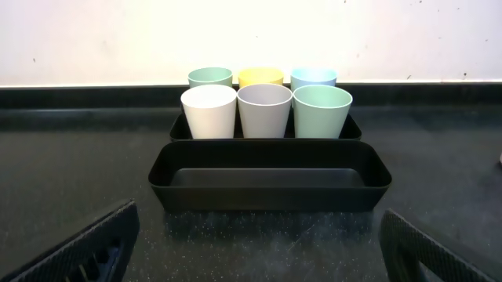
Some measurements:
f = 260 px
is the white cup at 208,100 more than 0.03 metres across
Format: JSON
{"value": true}

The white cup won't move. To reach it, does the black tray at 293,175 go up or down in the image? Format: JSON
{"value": "up"}

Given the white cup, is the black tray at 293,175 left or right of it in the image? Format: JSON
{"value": "right"}

